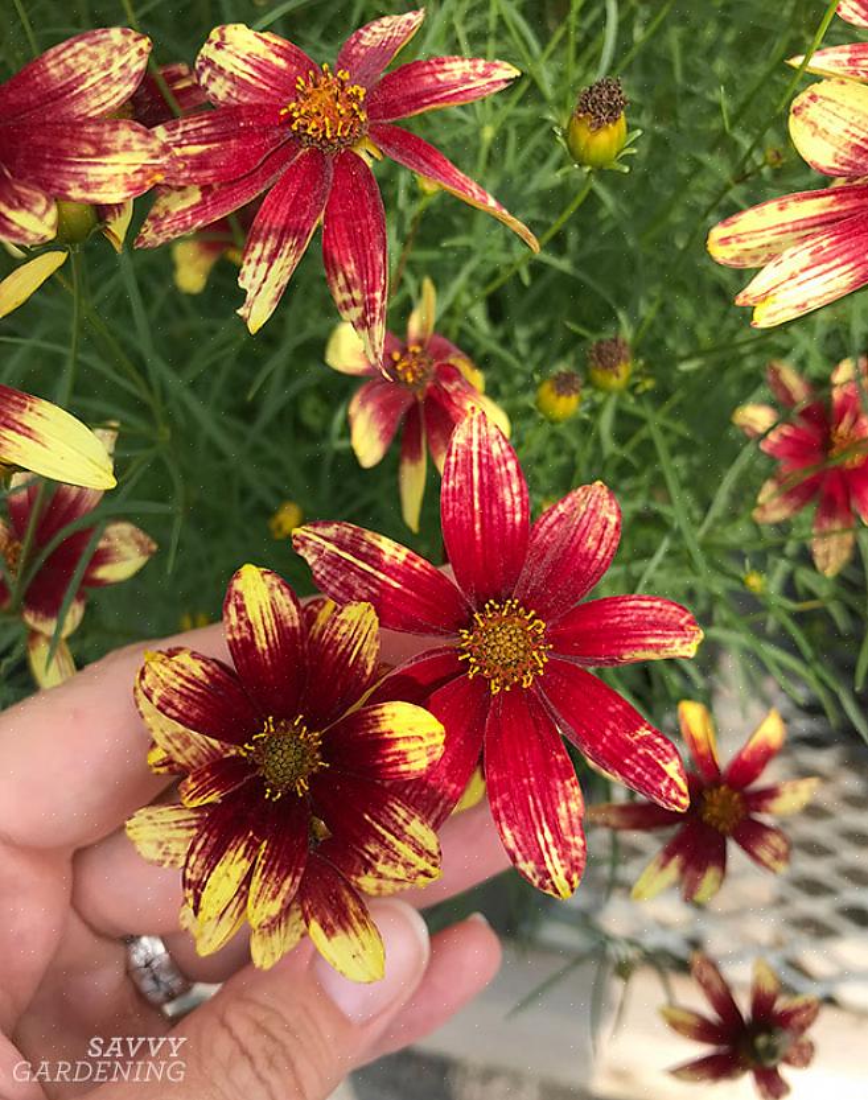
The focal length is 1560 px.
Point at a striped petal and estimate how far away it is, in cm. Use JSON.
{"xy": [357, 251], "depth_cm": 15.7}
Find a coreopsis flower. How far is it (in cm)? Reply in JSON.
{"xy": [515, 647], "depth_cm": 15.9}
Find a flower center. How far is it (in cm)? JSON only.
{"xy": [505, 646], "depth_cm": 16.0}
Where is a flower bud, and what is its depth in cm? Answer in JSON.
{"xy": [599, 124], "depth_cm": 16.6}
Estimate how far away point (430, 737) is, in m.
0.147
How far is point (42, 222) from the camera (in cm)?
14.7
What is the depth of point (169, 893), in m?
0.202
